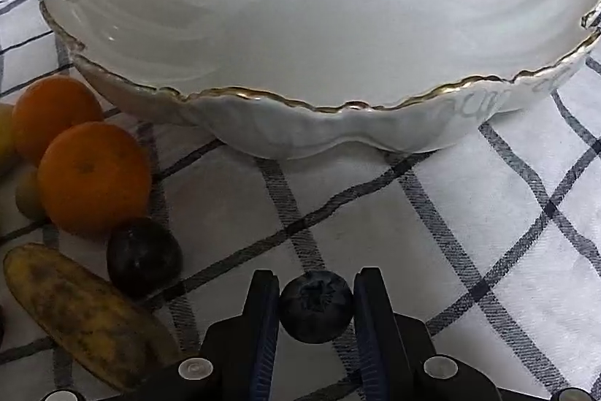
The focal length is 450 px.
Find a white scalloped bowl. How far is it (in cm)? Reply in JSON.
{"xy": [290, 12], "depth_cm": 26.3}
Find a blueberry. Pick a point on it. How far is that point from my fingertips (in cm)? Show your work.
Where the fingertips would meet: at (318, 288), depth ~ 12.9 cm
Blueberry: at (318, 299), depth ~ 11.7 cm
Forward = object depth - fingertip depth = 11.7 - 12.9 = -1.2 cm
Right of the fingertips ~ 0.0 cm
Down from the fingertips ~ 0.0 cm
Distance = sqrt(forward**2 + right**2 + down**2) = sqrt((-1.2)**2 + 0.0**2 + 0.0**2) = 1.2 cm
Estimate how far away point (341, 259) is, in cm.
16.4
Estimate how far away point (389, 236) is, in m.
0.17
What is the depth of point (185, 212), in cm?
18.0
